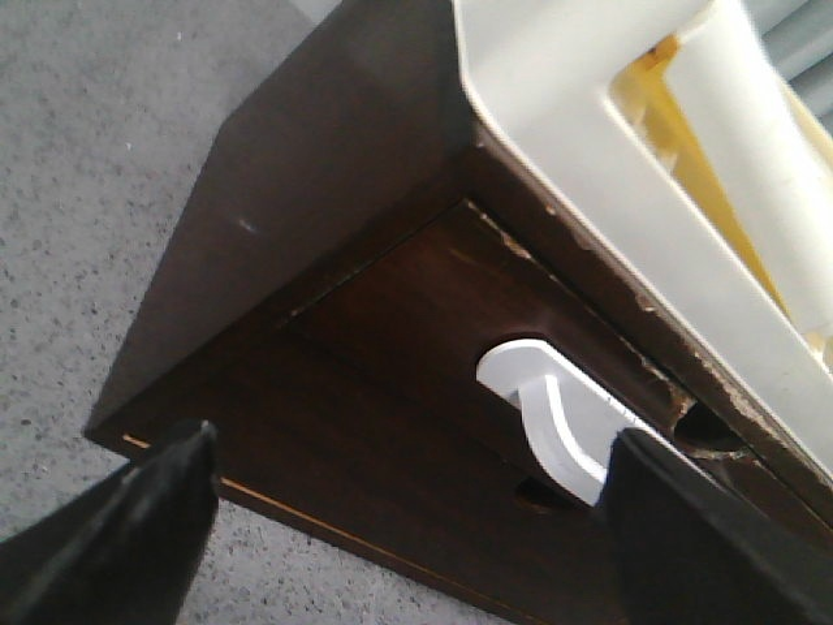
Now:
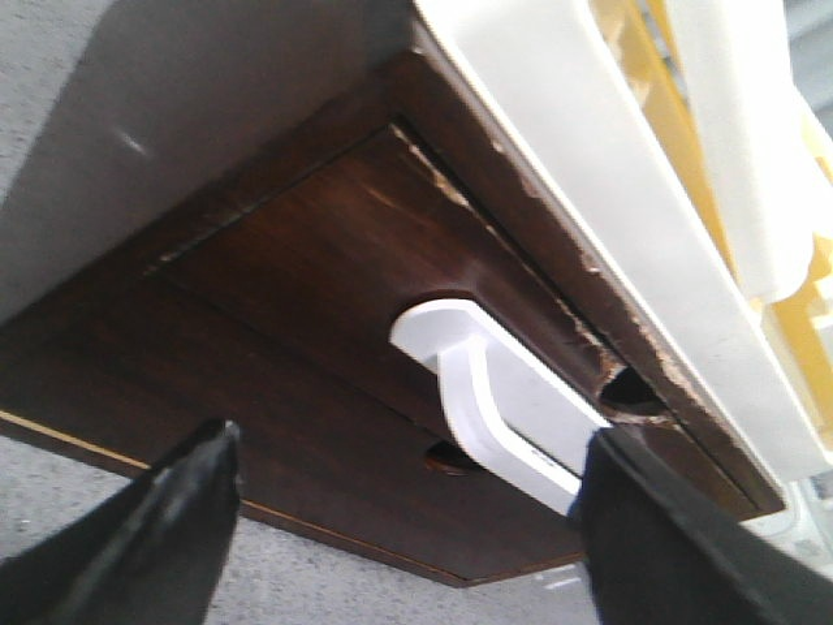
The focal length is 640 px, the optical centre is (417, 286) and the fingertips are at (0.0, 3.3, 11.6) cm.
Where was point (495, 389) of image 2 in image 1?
[571, 420]
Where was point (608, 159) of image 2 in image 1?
[648, 215]
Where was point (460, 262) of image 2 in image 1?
[530, 307]
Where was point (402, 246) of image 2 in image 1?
[481, 295]
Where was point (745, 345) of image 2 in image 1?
[811, 379]
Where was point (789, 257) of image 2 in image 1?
out of view
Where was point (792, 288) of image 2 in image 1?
out of view
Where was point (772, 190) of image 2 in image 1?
[802, 232]
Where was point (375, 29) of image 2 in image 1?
[446, 132]
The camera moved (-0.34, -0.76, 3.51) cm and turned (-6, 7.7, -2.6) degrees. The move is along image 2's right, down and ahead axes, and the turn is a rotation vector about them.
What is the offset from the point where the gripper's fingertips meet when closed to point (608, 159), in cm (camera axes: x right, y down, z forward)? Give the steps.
Match in image 1: (648, 215)
Lens distortion: small
Corrected for the turn = (648, 215) rotated by (6, -7.7, 2.6) degrees = (562, 159)
Disparity in x = 562 - 608 = -46 px
Pixels from centre = 562 - 417 = 145 px
Depth = (focal length * move right - pixels from centre * move ahead) / disparity = (640 * (-0.34) - 145 * 3.51) / (-46) = (-217.6 - 508.95) / (-46) = -726.55 / (-46) = 15.8 cm
Right of the camera = (x - centre x) * depth / focal length = (608 - 417) * 15.8 / 640 = 4.7 cm
Down from the camera = (y - centre y) * depth / focal length = (159 - 286) * 15.8 / 640 = -3.1 cm
Offset = (right, down, depth) - fingertips = (4.7, -3.1, 15.8) - (0.0, 3.3, 11.6) = (4.7, -6.4, 4.2) cm
Between the fingers? no
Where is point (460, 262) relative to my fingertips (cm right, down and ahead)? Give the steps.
Match in image 1: (530, 307)
Lens distortion: small
Corrected for the turn = (530, 307) rotated by (6, -7.7, 2.6) degrees = (443, 243)
Disparity in y = 243 - 262 = -19 px
Pixels from centre = 243 - 286 = -43 px
Depth = (focal length * move down - pixels from centre * move ahead) / disparity = (640 * (-0.76) - (-43) * 3.51) / (-19) = (-486.4 - (-150.93)) / (-19) = -335.47 / (-19) = 17.7 cm
Right of the camera = (x - centre x) * depth / focal length = (460 - 417) * 17.7 / 640 = 1.2 cm
Down from the camera = (y - centre y) * depth / focal length = (262 - 286) * 17.7 / 640 = -0.7 cm
Offset = (right, down, depth) - fingertips = (1.2, -0.7, 17.7) - (0.0, 3.3, 11.6) = (1.2, -4.0, 6.1) cm
Between the fingers? no
